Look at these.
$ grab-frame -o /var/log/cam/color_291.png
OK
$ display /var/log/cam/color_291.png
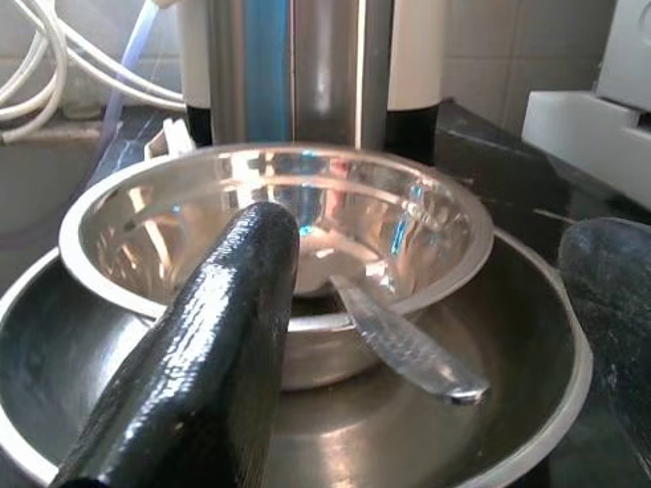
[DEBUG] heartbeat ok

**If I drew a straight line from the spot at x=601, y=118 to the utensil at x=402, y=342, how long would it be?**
38.0 cm

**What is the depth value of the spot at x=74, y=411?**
16.0 cm

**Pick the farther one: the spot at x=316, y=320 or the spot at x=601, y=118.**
the spot at x=601, y=118

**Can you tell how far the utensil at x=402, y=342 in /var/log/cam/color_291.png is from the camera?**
13.6 cm

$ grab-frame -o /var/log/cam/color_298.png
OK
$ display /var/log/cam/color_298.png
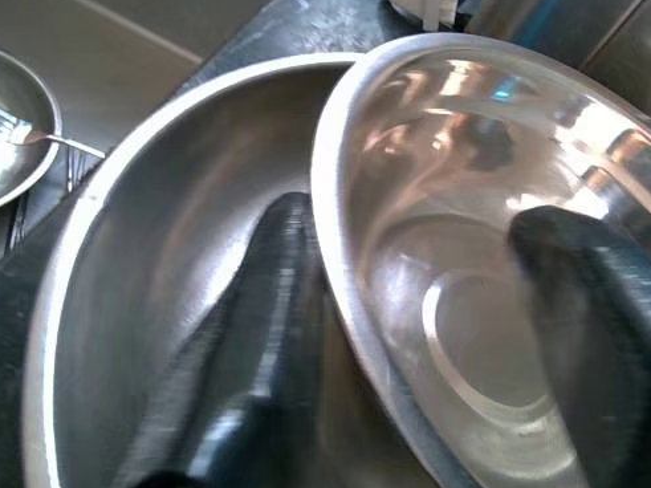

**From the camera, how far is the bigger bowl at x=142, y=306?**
10.6 cm

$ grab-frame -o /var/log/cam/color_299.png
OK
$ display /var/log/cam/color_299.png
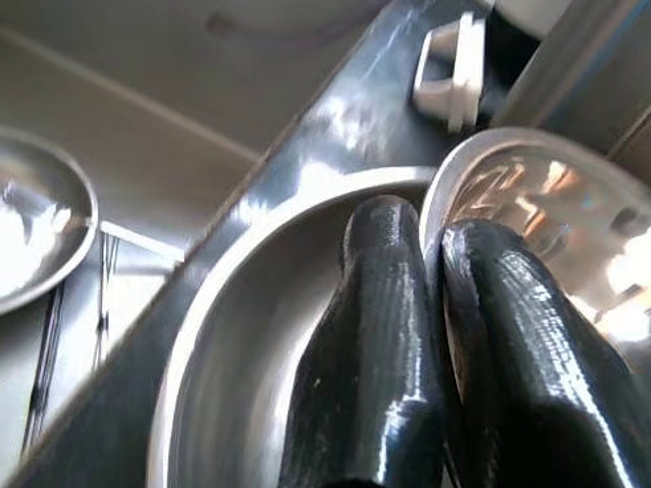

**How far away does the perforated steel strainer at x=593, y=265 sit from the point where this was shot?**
18.1 cm

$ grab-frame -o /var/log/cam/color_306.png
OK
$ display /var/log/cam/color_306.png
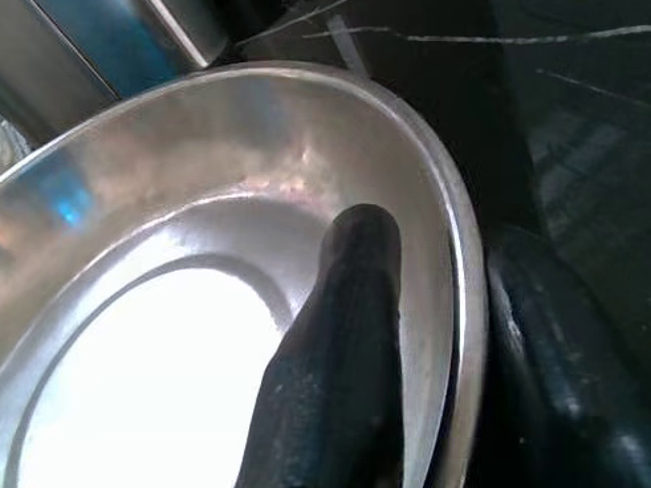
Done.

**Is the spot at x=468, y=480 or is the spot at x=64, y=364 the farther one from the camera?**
the spot at x=64, y=364

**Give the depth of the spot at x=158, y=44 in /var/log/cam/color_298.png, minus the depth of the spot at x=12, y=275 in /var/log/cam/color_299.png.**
10.9 cm

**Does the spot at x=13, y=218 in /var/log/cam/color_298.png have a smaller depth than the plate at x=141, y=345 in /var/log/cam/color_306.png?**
no

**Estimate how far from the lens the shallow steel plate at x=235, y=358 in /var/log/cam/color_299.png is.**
13.2 cm

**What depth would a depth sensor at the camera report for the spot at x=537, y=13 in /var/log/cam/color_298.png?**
20.2 cm

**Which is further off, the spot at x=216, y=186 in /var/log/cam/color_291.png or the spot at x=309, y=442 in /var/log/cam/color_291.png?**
the spot at x=216, y=186 in /var/log/cam/color_291.png

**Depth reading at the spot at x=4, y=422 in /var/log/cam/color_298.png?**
10.7 cm

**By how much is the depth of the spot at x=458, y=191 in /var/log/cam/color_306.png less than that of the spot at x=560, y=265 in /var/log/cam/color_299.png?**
8.3 cm

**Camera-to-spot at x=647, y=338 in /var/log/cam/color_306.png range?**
10.0 cm

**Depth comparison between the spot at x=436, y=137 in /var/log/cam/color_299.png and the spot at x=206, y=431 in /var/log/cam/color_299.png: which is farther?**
the spot at x=436, y=137 in /var/log/cam/color_299.png

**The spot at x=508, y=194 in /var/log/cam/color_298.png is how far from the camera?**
15.3 cm

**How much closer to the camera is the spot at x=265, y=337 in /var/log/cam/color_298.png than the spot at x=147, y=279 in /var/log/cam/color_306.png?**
11.6 cm

